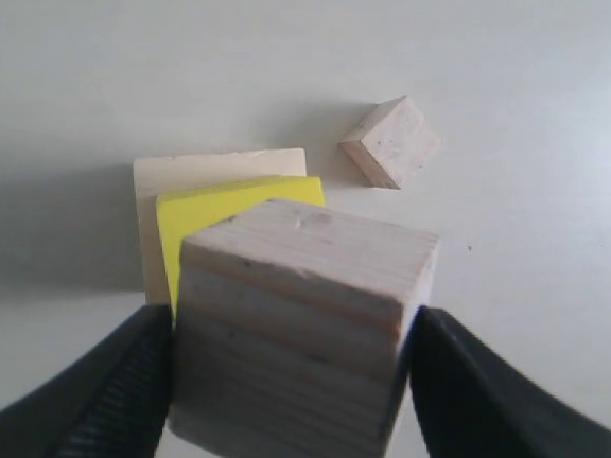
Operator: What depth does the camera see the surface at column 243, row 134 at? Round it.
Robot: Approximately 32 cm.
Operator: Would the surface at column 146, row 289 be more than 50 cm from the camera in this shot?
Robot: No
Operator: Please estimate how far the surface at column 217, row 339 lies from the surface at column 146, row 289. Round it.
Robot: That's roughly 14 cm.
